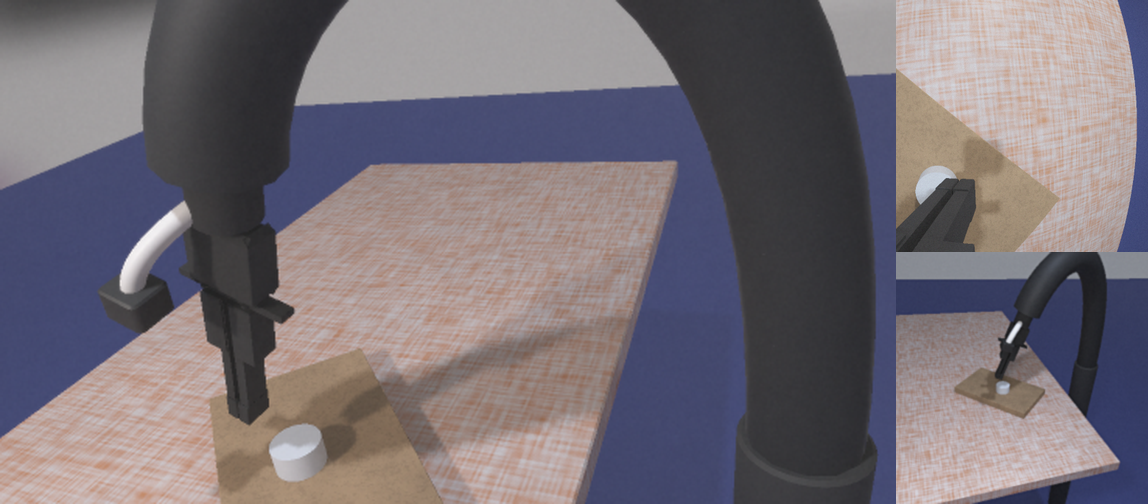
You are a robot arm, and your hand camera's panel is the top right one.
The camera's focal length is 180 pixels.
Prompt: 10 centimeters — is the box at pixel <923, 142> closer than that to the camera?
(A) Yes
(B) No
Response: B

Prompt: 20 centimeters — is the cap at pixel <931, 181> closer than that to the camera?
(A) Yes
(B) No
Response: A

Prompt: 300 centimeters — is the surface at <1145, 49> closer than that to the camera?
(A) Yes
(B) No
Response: A

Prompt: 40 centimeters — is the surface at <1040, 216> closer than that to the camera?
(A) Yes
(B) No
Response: A

